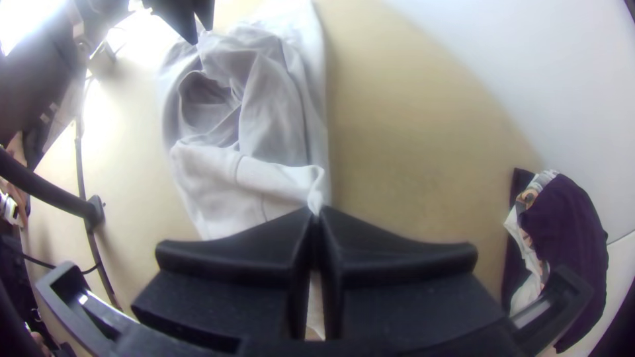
The camera's distance to the spot at (305, 65) is greater than its distance to the spot at (143, 243) by 12.5 cm.
Of the spot at (353, 92) and the spot at (137, 214), the camera is farther from the spot at (353, 92).
As the crow flies, the spot at (506, 231) to the spot at (137, 214) is 53.8 cm.
When the spot at (506, 231) and the spot at (467, 51) are compared by distance to the camera, the closer is the spot at (506, 231).
Looking through the camera, the spot at (372, 123) is about 30.9 cm away.
